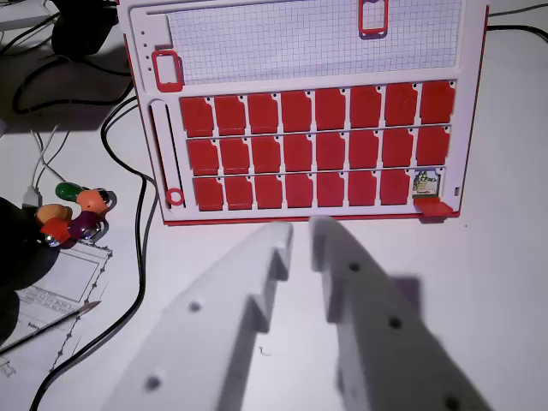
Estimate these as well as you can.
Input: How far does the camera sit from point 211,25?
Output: About 25.2 cm
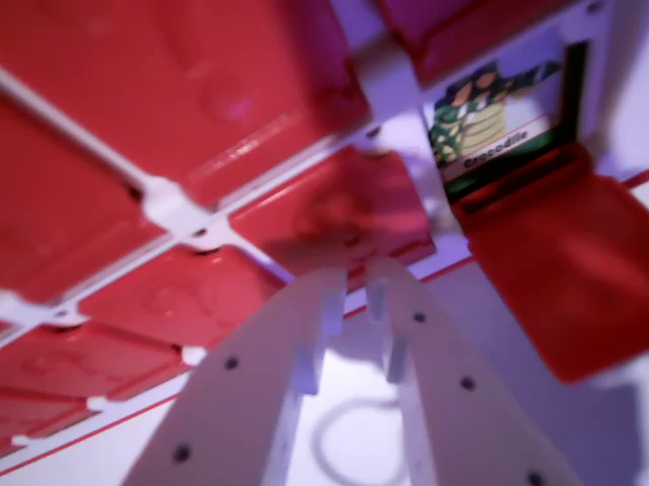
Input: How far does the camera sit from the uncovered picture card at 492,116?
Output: About 6.1 cm
